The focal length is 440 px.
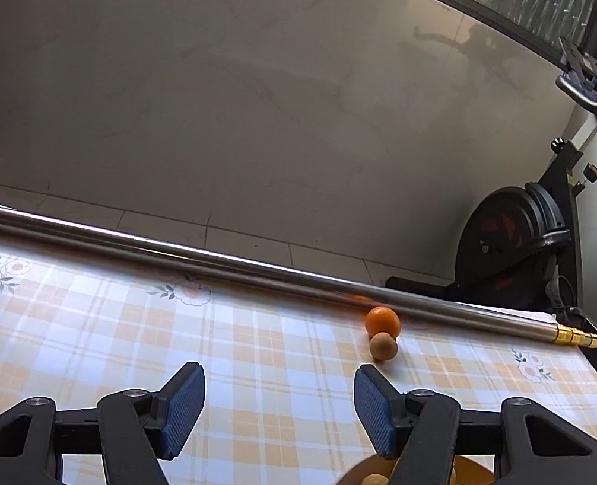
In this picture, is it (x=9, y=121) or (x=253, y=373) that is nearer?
(x=253, y=373)

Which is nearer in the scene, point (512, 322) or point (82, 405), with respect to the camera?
point (82, 405)

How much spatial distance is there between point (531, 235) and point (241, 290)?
1.072 m

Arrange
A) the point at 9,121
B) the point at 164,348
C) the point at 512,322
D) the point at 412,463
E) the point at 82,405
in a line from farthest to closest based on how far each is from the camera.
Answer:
the point at 9,121 > the point at 512,322 > the point at 164,348 > the point at 82,405 > the point at 412,463

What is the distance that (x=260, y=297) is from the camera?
46.3 centimetres

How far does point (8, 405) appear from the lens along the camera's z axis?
24.9 centimetres

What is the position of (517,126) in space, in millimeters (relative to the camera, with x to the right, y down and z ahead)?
(811, -437, 1469)

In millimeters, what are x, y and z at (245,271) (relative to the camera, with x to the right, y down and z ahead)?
(-55, 30, 466)

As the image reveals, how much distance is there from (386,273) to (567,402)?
1.202 m

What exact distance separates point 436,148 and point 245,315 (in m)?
1.248

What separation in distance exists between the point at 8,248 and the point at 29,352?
0.498 feet

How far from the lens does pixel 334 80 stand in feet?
4.371

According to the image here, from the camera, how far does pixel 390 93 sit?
1.370 metres

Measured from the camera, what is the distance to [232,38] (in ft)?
4.036

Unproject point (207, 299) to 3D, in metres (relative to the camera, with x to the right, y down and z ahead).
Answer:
(-0.091, 0.056, 0.435)

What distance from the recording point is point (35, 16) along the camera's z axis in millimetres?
1080

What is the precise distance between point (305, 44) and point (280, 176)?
17.71 inches

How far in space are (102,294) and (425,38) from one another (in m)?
1.289

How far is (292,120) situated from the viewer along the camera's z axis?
138.4cm

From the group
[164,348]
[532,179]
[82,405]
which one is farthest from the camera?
[532,179]

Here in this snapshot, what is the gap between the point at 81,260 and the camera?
0.415m

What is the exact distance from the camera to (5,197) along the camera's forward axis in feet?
4.183

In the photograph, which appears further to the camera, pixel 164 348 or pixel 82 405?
pixel 164 348
